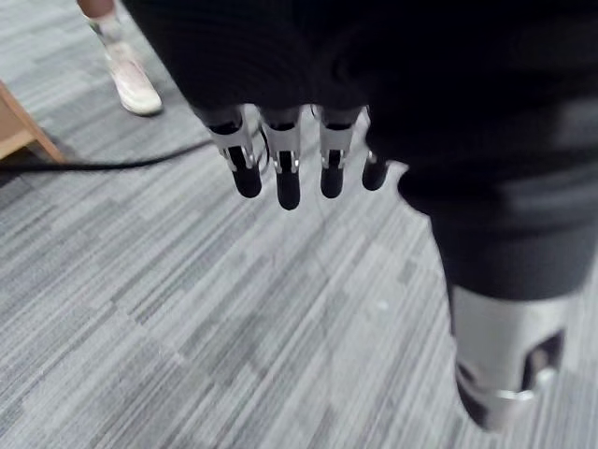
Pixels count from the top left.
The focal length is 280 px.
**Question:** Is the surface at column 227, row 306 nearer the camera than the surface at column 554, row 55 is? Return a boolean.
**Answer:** False

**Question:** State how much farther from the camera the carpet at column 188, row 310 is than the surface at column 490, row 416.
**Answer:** 16.3 in.

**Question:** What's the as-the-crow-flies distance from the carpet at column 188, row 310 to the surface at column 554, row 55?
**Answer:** 24.4 in.

